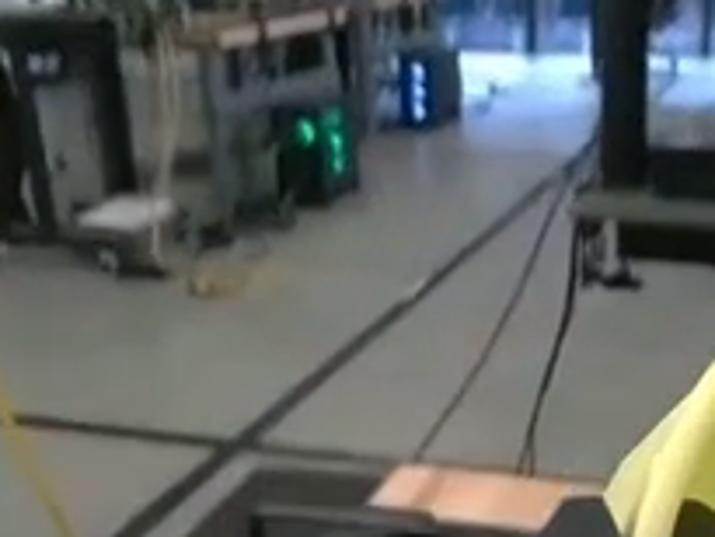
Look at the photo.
Going straight from the surface at (214, 284) to the surface at (214, 402) covers 107 centimeters.
Of the surface at (298, 102) and the surface at (619, 388), the one nearer the lens is the surface at (619, 388).
The camera's distance to the surface at (214, 284) comes out to 422 centimeters.
The surface at (214, 402) is farther from the camera than the surface at (228, 489) by 53 centimeters.
Between the surface at (228, 489) and the surface at (347, 402), the distance is 54 centimeters.
Measured from the camera, the surface at (347, 402) is 312 centimeters away.
The surface at (85, 371) and the surface at (619, 388) are 158 centimeters apart.
